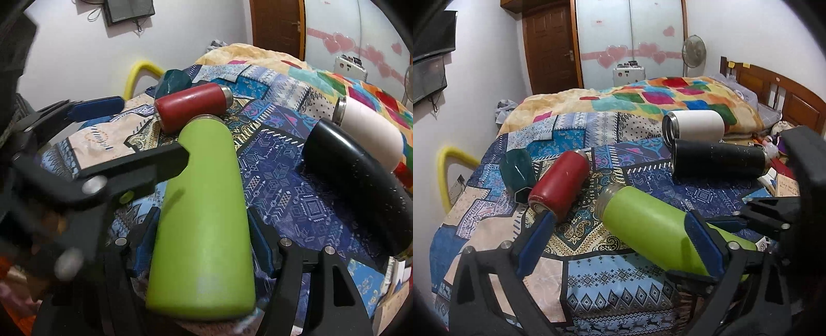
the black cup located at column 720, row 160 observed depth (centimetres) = 22
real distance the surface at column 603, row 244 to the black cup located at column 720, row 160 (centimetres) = 22
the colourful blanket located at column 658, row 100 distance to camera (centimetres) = 73
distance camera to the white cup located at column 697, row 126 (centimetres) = 29
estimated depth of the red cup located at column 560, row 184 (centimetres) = 20
